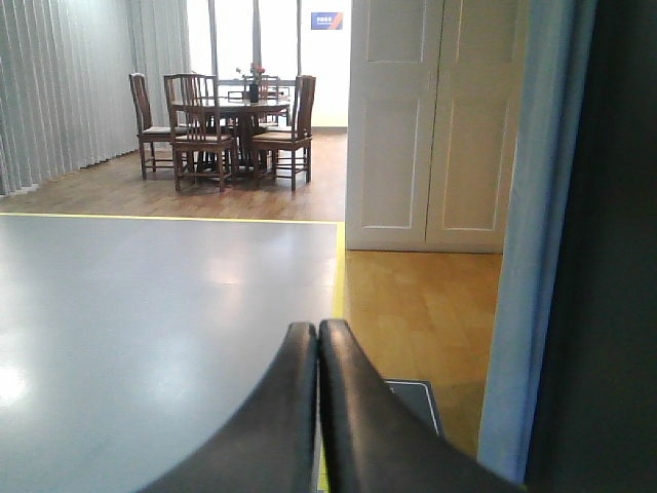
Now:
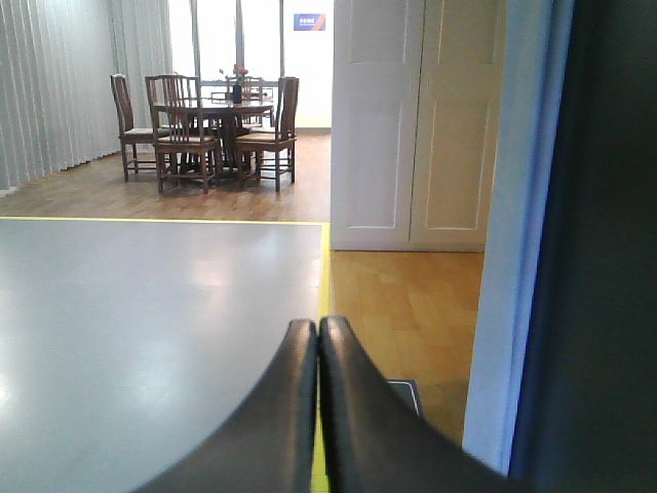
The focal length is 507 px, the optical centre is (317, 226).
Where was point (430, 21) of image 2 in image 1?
[449, 19]
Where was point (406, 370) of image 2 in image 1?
[421, 371]
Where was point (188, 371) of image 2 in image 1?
[203, 368]
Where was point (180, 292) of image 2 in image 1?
[196, 289]
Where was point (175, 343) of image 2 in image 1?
[190, 340]
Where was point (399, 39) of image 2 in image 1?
[417, 38]
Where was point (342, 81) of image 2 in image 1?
[359, 80]
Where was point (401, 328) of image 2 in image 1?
[417, 329]
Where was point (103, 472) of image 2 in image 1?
[119, 467]
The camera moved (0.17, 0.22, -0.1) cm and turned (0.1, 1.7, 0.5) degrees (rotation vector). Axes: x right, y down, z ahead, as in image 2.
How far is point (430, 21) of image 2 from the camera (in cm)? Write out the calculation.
Match in image 1: (449, 19)
Lens distortion: small
Without the rotation = (449, 19) rotated by (-0.1, -1.7, -0.5) degrees = (431, 20)
Shift in x = 431 - 430 = 1 px, too small to triangulate
Estimated depth: about 260.3 cm
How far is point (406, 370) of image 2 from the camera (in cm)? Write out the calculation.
Match in image 1: (421, 371)
Lens distortion: small
Without the rotation = (421, 371) rotated by (-0.1, -1.7, -0.5) degrees = (407, 370)
Shift in x = 407 - 406 = 1 px, too small to triangulate
Estimated depth: about 181.1 cm
